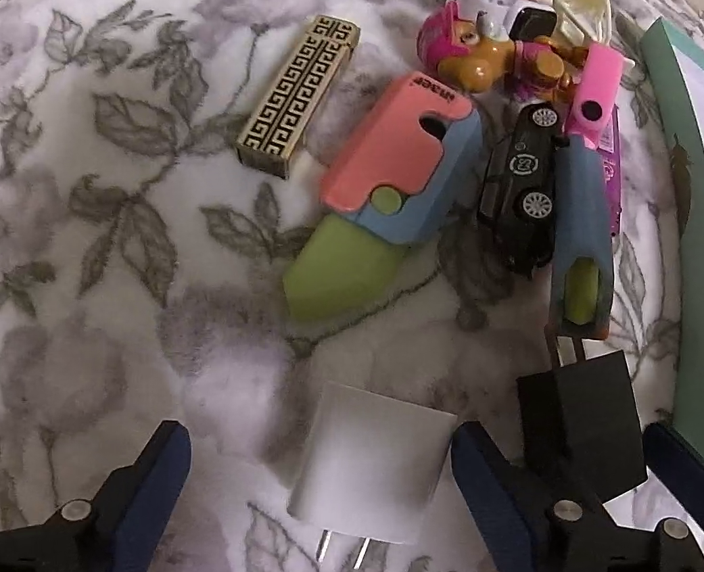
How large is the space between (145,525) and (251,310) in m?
0.08

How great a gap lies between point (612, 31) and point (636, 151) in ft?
0.36

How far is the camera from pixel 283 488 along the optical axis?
0.13m

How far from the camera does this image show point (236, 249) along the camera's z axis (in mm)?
142

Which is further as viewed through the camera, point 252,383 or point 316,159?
point 316,159

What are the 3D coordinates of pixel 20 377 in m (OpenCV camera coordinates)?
(-0.127, 0.033, 0.120)

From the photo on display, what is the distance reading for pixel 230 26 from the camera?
167 mm

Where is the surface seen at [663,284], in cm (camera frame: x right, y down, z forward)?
(15.6, -0.4, 16.5)

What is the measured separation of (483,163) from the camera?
0.16 metres

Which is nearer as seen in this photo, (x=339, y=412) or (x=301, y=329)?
(x=339, y=412)

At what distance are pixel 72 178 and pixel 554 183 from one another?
0.614ft

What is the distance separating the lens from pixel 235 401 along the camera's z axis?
130 mm

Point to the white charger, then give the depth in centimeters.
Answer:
(370, 462), 10.8 centimeters

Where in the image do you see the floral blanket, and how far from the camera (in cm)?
(49, 259), 13.2 cm

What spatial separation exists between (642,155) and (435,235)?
14.5 centimetres

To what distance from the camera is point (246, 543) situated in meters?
0.12

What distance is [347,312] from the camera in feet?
0.47

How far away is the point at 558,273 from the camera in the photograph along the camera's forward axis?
116mm

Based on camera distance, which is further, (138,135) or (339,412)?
(138,135)
